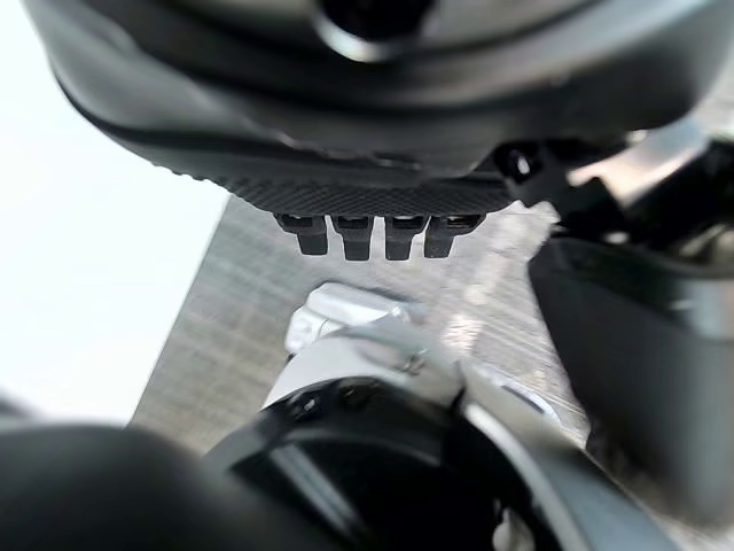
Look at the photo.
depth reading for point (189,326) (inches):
30
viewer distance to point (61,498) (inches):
2
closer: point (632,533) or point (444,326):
point (632,533)
